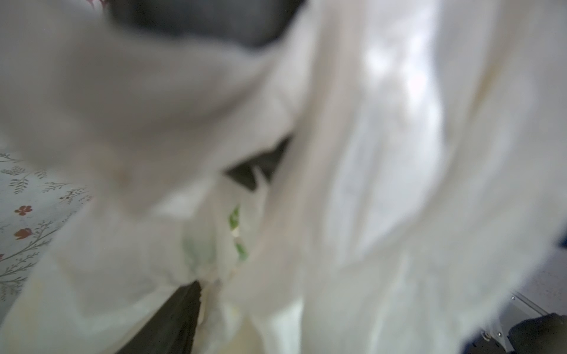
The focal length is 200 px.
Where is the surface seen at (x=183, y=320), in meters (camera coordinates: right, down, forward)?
(-0.030, 0.048, 0.070)

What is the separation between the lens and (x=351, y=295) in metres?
0.086

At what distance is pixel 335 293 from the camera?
0.277 feet

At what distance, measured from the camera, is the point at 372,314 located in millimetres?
72

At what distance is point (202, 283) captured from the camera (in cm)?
6.8

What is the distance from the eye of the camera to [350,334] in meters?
0.089

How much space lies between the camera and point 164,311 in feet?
0.219

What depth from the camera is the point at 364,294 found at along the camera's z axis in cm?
8.9

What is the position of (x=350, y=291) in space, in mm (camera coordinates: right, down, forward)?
(37, 50, 91)

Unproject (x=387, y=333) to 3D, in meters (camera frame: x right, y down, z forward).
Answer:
(0.038, 0.048, 0.064)

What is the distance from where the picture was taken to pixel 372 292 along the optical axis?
0.092 m

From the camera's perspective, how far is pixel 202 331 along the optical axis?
64 mm
